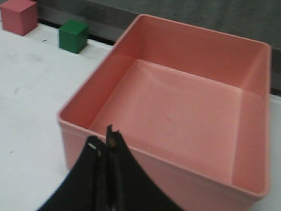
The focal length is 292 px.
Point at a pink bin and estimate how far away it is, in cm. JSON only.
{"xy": [172, 121], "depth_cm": 49.4}
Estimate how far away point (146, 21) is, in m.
0.56
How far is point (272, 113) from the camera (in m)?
0.52
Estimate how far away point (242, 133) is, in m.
0.45
